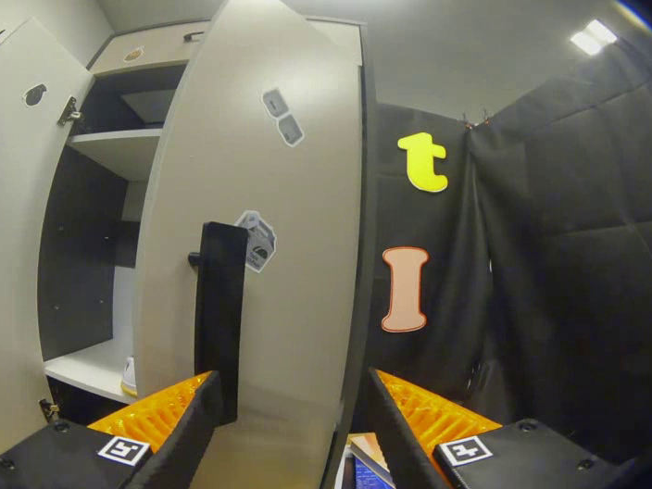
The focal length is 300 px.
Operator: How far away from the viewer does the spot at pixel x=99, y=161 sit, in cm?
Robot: Estimated at 44 centimetres.
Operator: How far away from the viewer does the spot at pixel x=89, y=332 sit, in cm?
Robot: Estimated at 45 centimetres.
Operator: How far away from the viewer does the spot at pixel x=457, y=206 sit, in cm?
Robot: Estimated at 99 centimetres.
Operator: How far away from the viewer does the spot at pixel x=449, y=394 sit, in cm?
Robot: Estimated at 87 centimetres.
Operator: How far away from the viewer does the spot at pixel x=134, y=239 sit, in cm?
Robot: Estimated at 58 centimetres.
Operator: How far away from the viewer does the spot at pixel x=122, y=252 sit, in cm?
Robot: Estimated at 57 centimetres.
